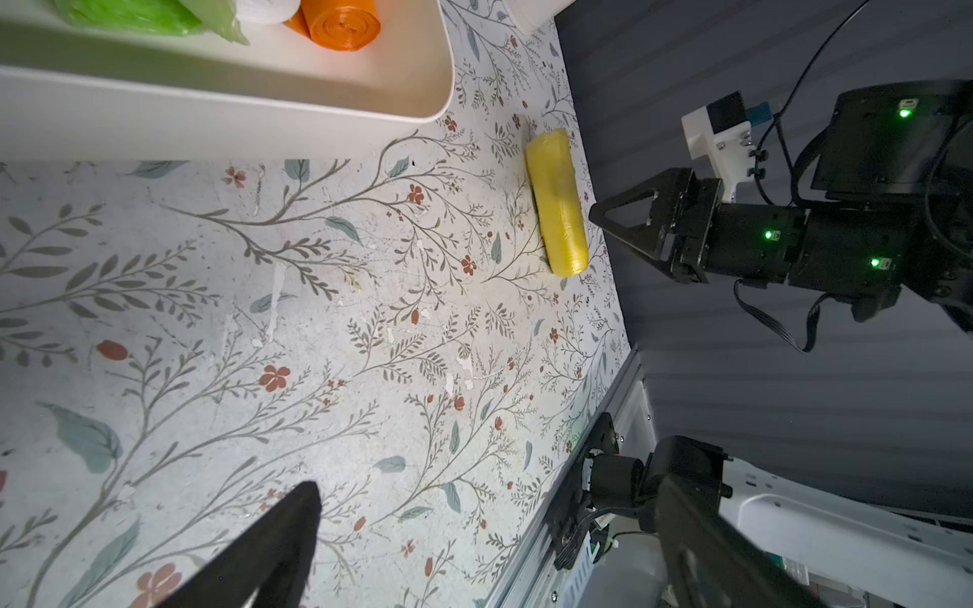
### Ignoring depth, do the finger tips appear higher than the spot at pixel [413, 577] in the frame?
Yes.

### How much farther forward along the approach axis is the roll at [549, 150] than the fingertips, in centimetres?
35.7 centimetres along the approach axis.

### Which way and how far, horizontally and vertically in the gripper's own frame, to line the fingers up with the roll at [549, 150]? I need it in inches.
It's 2.8 inches right and 2.3 inches up in the gripper's frame.

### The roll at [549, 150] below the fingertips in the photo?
No.

